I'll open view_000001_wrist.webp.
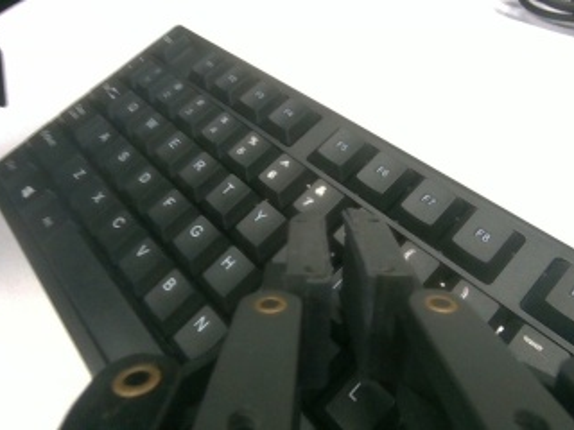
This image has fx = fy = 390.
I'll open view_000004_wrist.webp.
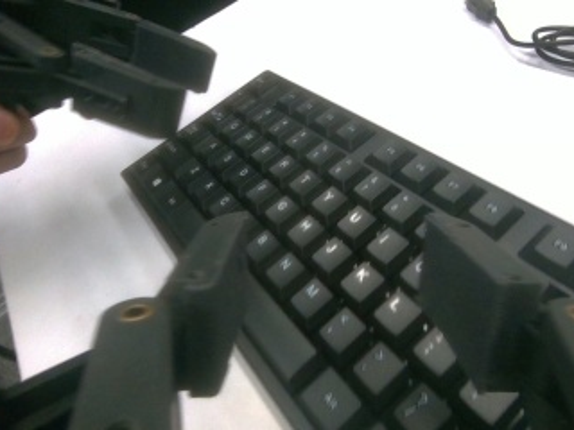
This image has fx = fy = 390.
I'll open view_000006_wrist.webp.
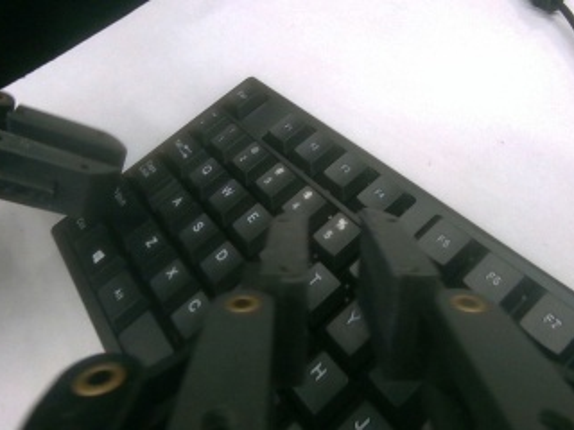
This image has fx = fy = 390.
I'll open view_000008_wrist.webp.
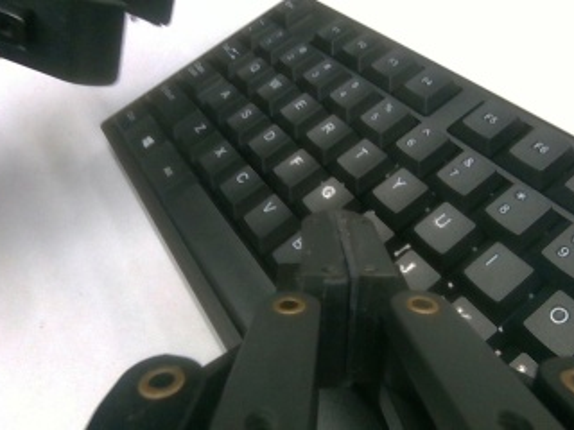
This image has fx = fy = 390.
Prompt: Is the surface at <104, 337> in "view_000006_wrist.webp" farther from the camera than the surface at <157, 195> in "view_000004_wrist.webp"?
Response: no

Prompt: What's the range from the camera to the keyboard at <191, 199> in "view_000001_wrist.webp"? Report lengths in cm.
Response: 15.3 centimetres

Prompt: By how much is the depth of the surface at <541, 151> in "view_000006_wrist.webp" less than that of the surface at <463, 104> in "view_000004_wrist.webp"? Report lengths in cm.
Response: 7.1 centimetres

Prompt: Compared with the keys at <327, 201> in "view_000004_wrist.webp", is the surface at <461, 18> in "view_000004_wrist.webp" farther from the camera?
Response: yes

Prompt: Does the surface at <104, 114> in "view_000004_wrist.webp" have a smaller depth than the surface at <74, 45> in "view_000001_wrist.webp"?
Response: yes

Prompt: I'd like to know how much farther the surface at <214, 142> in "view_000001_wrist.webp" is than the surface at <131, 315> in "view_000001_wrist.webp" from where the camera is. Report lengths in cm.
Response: 2.8 centimetres

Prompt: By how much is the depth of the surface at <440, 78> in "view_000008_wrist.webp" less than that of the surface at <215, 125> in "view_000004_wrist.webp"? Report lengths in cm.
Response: 11.0 centimetres

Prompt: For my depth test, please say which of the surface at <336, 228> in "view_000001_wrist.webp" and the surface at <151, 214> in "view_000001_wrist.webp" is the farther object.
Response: the surface at <151, 214> in "view_000001_wrist.webp"

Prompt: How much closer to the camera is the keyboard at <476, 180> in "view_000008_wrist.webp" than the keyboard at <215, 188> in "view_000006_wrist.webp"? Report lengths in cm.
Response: 5.0 centimetres

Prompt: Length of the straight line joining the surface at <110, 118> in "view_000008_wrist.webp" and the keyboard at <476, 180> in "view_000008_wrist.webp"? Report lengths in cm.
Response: 16.8 centimetres

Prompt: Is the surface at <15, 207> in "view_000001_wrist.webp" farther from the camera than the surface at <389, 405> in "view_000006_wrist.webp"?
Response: yes

